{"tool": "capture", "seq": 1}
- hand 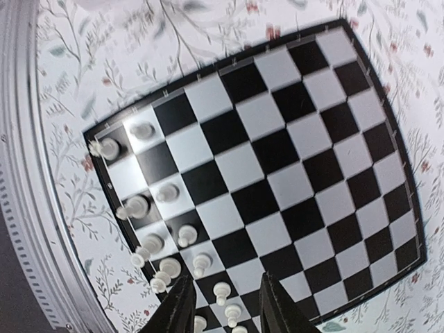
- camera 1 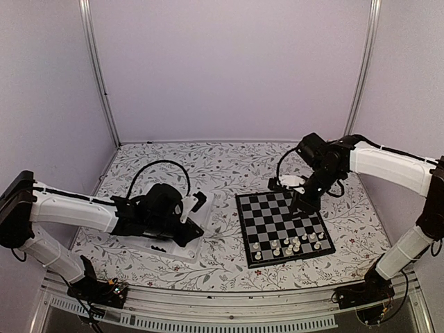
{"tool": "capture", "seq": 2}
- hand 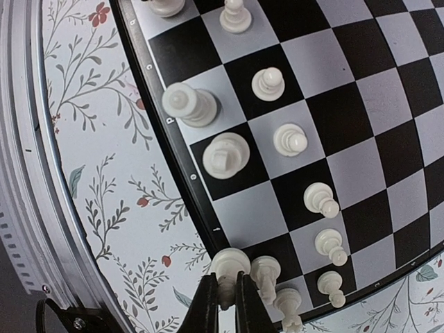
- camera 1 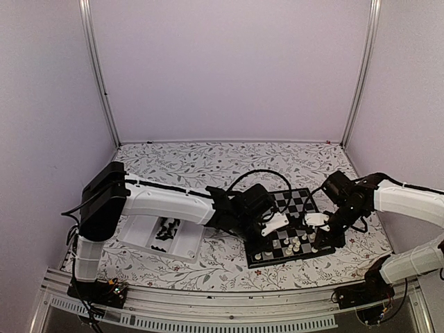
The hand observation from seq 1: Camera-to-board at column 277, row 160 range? about 190 mm
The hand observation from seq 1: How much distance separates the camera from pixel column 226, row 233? about 195 mm
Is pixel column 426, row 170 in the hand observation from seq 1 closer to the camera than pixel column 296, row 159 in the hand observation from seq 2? no
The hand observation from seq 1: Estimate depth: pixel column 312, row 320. about 195 mm
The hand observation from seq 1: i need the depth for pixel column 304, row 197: about 190 mm
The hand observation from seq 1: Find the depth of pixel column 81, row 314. about 231 mm
